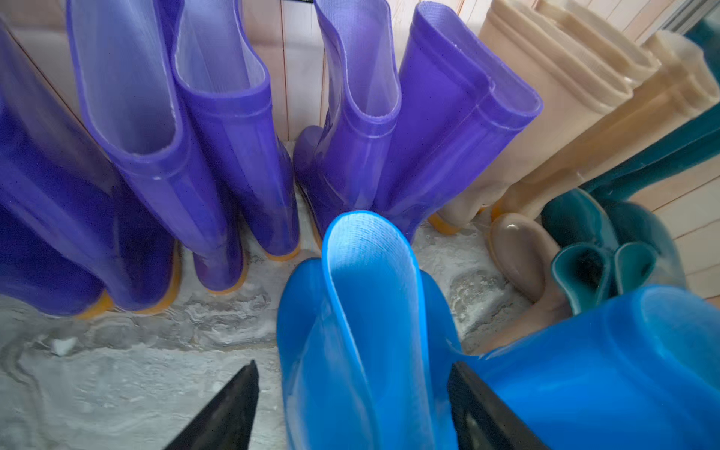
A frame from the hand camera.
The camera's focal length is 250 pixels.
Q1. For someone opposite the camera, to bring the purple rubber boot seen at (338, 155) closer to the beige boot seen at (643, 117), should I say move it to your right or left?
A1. left

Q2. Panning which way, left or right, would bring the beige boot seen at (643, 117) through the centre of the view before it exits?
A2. right

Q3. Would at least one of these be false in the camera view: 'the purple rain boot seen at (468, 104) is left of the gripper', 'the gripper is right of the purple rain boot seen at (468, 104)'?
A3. yes

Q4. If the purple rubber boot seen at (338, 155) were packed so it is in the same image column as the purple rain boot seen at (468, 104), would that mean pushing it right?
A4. yes

